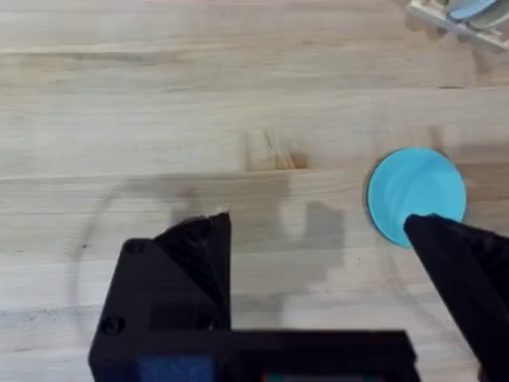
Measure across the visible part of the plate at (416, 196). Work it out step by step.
Actual size ~ 11.9 cm
Edges: (369, 216), (459, 169)
Apparent size = sqrt((459 - 369)**2 + (216 - 169)**2) = 102 px
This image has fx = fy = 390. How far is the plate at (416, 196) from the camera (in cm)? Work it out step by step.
Distance = focal length * actual size / apparent size = 390 * 11.9 / 102 = 45.5 cm
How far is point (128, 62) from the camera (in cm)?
43.0
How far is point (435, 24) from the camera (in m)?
0.457
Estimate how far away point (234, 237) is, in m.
0.429
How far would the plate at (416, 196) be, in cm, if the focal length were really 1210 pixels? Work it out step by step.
Distance = focal length * actual size / apparent size = 1210 * 11.9 / 102 = 141.2 cm
